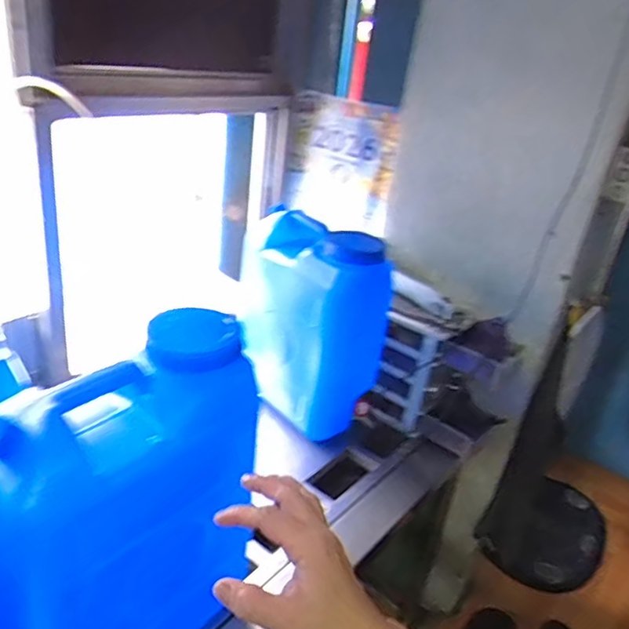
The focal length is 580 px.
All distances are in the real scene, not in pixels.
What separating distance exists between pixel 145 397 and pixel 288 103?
3.568 feet

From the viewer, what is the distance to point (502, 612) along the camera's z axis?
70.26 inches

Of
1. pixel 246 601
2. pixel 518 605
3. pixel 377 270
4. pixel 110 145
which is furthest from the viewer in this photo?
pixel 110 145

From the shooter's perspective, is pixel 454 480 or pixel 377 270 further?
pixel 454 480

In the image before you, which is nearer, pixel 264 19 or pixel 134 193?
pixel 264 19

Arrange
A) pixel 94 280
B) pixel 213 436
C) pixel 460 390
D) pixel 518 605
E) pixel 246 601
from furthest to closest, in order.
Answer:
pixel 94 280
pixel 518 605
pixel 460 390
pixel 213 436
pixel 246 601

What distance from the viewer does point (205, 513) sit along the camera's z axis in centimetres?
70.8

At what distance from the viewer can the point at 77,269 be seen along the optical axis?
2.249m

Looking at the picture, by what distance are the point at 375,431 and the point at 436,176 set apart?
618 millimetres

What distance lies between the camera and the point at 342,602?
15.69 inches

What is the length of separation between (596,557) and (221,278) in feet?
5.468

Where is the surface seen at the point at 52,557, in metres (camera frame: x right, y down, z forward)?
(-0.272, 0.252, 0.606)

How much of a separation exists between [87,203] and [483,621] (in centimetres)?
195.4

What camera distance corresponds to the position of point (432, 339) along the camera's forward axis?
1.271 metres

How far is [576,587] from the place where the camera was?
76.95 inches

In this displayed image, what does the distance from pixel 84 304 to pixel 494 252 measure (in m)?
1.647

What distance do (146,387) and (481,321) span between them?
0.923 m

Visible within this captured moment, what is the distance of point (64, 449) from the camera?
0.549 m

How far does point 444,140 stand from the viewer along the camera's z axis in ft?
4.086

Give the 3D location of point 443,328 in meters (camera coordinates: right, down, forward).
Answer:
(0.284, 0.030, 1.285)

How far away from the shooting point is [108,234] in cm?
219.9

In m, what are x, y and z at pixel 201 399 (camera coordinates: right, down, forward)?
(-0.133, 0.100, 0.682)

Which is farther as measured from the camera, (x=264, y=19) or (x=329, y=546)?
(x=264, y=19)
